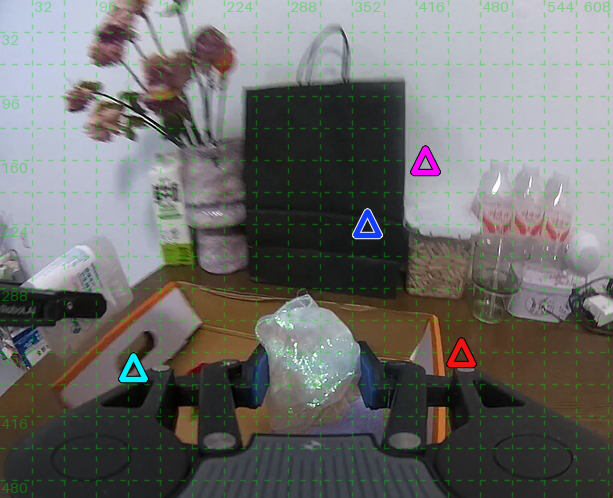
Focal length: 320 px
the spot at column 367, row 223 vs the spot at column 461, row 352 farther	The spot at column 367, row 223
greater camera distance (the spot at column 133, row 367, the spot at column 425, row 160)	The spot at column 425, row 160
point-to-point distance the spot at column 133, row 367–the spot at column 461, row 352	39.3cm
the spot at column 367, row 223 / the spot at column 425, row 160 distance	16.7cm
